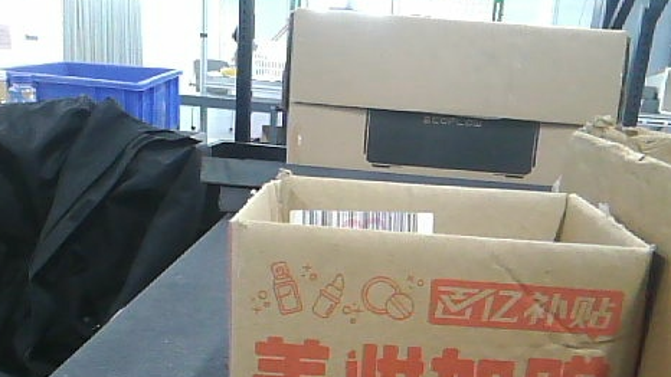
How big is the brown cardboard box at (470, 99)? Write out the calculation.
Real size ≈ 50.1 cm
Edges: (290, 87), (616, 110)
Size in pixels = sqrt((616 - 290)^2 + (110 - 87)^2) = 327 px
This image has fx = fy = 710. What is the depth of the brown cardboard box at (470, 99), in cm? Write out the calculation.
Distance = focal length * real size / size in pixels = 710 * 50.1 / 327 = 108.8 cm
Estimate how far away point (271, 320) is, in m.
0.332
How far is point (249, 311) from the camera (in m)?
0.331
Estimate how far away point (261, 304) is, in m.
0.329
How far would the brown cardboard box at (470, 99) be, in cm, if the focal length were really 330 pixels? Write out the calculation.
Distance = focal length * real size / size in pixels = 330 * 50.1 / 327 = 50.6 cm
